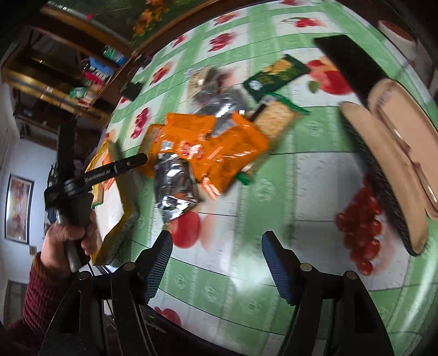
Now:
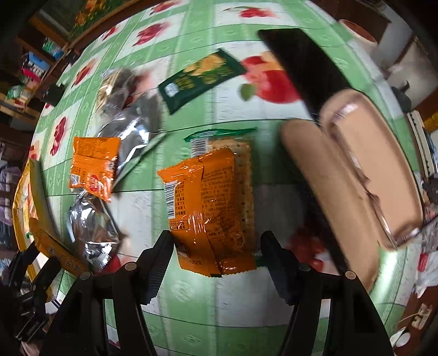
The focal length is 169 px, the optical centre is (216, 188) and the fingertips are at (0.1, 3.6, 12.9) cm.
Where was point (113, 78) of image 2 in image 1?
[204, 71]
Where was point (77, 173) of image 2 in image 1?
[170, 140]
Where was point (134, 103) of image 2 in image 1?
[224, 93]
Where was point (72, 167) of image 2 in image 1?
[164, 136]
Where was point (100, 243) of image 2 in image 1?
[178, 199]
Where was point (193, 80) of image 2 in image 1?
[272, 78]
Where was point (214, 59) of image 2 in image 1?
[284, 62]
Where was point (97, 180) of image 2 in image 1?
[190, 147]
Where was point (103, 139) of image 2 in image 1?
[199, 116]
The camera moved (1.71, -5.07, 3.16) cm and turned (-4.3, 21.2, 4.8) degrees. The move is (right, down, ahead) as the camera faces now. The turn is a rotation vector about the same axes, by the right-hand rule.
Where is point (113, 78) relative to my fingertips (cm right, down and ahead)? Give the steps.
Match in image 1: (204, 71)
Lens distortion: too large to triangulate
Estimated depth ~ 13.8 cm
Right of the camera ~ -12.1 cm
Down from the camera ~ -13.0 cm
From the fingertips = (right, down, depth) - fingertips = (-12.1, -13.0, 13.8) - (0.1, 3.6, 12.9) = (-12.2, -16.6, 0.9) cm
Would the fingertips close on that exact spot? no
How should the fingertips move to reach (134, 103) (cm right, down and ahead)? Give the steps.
Match in image 1: (224, 93)
Lens distortion: noticeable, but triangulation still works here
With the camera's turn undone = (224, 93) rotated by (4.3, -21.2, -4.8) degrees = (148, 71)
Disparity in y = 71 - 103 = -32 px
Pixels from centre = 71 - 188 = -117 px
Depth = (focal length * move down - pixels from centre * move ahead) / disparity = (169 * (-5.07) - (-117) * 3.16) / (-32) = (-856.83 - (-369.72)) / (-32) = -487.11 / (-32) = 15.2 cm
Right of the camera ~ -9.0 cm
Down from the camera ~ -9.3 cm
From the fingertips = (right, down, depth) - fingertips = (-9.0, -9.3, 15.2) - (0.1, 3.6, 12.9) = (-9.1, -12.9, 2.3) cm
Would the fingertips close on that exact spot? no
